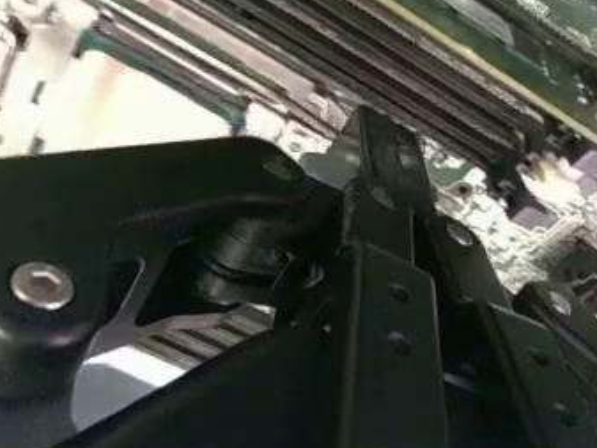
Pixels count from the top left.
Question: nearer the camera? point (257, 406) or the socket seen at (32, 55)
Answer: point (257, 406)

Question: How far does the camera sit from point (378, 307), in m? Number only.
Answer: 0.087

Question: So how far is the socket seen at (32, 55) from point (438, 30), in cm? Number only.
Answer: 9.5

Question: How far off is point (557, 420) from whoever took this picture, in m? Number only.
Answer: 0.082

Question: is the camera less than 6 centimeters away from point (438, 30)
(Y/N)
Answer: N.

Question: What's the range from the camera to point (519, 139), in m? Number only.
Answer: 0.164

